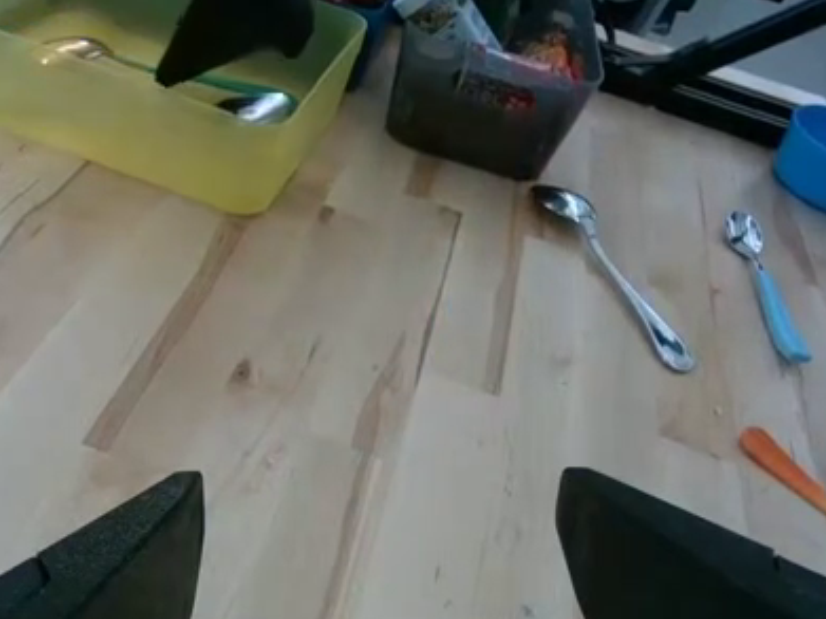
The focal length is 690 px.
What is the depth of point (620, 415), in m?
0.365
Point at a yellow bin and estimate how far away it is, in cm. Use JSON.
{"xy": [89, 106], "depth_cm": 38.6}
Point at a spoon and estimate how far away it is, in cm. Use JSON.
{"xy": [562, 201], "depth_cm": 47.5}
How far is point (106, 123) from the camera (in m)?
0.391
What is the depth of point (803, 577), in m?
0.070
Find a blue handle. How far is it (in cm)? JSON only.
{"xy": [789, 341], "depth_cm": 42.3}
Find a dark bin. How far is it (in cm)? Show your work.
Location: (497, 138)
Endpoints: (387, 118), (601, 77)
Apparent span = √((601 - 387)² + (118 - 77)²) = 218 px
Actual span ≈ 15.0 cm
Depth = focal length · actual span / apparent span = 690 · 15.0 / 218 = 47.5 cm
